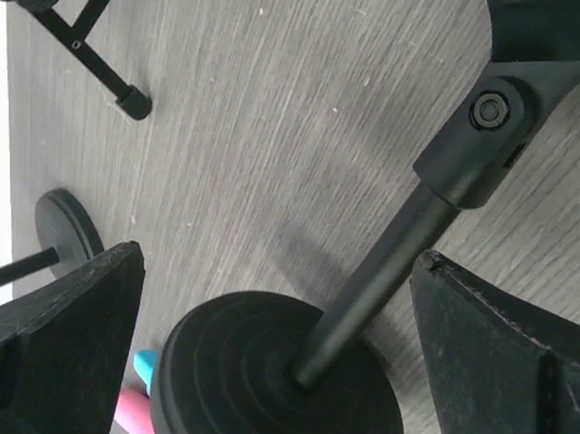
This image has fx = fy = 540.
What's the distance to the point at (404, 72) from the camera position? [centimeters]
Around 19.9 centimeters.
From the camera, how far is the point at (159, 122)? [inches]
It's roughly 13.0 inches from the lens.
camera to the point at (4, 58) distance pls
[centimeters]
About 50.5 centimeters from the camera.
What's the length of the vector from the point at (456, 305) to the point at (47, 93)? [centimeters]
It comes to 41.2 centimeters.
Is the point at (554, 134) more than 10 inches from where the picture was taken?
no
